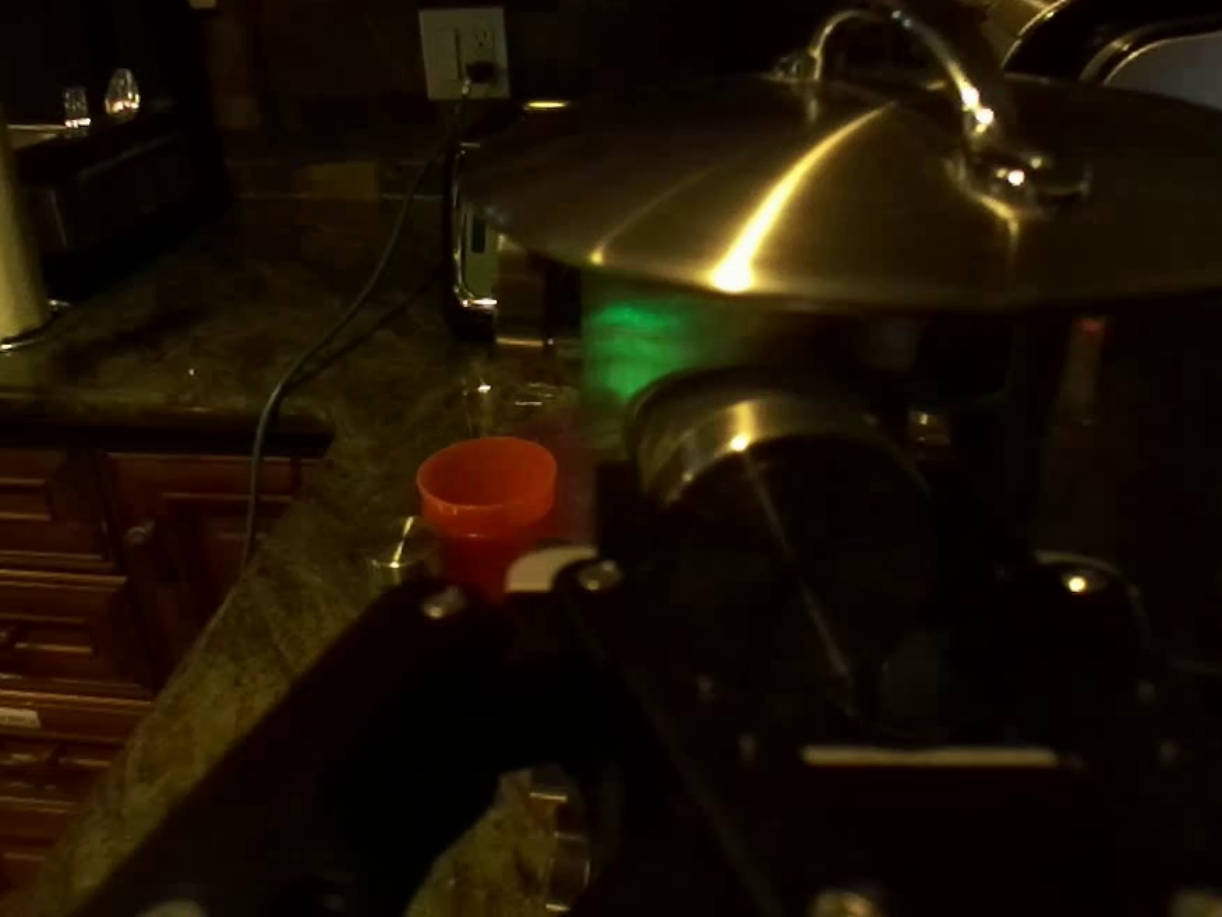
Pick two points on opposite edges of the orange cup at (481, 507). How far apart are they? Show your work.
Real size ≈ 7.5 cm
Endpoints: (417, 475), (537, 535)
Size in pixels = sqrt((537 - 417)^2 + (535 - 475)^2) = 134 px
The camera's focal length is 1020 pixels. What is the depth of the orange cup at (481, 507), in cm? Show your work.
Distance = focal length * real size / size in pixels = 1020 * 7.5 / 134 = 57.1 cm
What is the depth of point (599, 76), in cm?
134.2
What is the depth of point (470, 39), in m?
1.335
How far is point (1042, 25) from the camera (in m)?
0.382
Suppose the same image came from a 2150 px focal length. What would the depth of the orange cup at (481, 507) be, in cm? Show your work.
Distance = focal length * real size / size in pixels = 2150 * 7.5 / 134 = 120.3 cm
